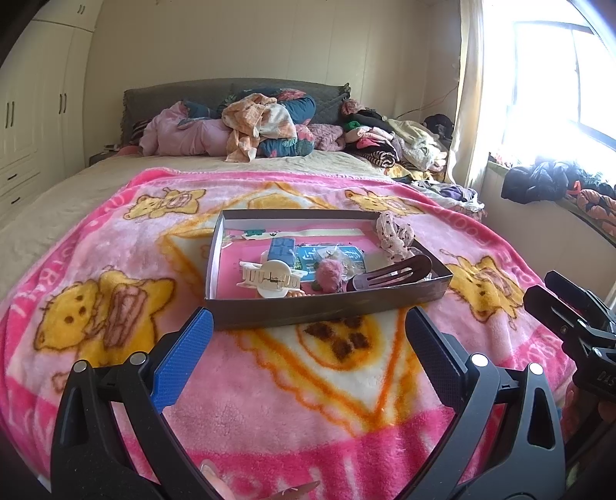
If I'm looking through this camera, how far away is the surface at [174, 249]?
12.6 in
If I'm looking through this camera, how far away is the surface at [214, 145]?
44.7 in
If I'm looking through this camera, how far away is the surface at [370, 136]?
62.0 in
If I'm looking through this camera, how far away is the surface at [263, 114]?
44.0 in
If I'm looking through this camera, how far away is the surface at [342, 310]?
9.3 in
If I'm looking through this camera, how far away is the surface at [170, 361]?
2.6 in
